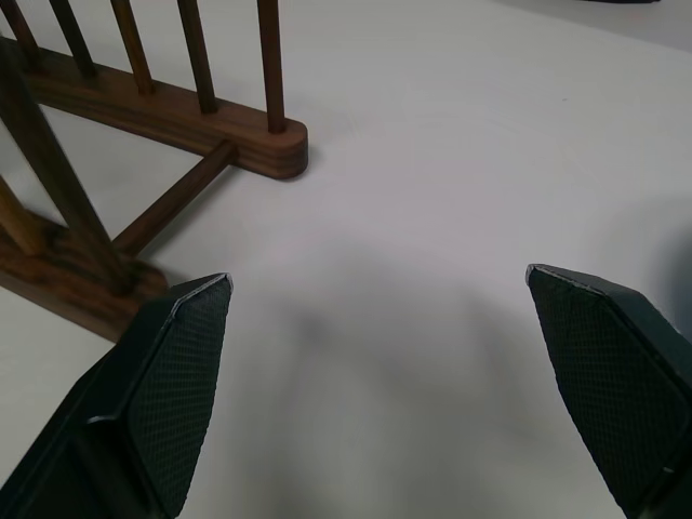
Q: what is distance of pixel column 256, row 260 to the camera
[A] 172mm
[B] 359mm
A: A
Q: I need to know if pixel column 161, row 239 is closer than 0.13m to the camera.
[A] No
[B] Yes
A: A
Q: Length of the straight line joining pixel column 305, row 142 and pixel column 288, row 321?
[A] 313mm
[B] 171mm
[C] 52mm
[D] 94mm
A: D
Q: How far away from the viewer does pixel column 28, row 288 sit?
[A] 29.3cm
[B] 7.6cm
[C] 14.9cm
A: C
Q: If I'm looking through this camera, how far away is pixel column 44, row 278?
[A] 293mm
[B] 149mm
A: B
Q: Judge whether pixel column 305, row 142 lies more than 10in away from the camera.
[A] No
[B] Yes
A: A
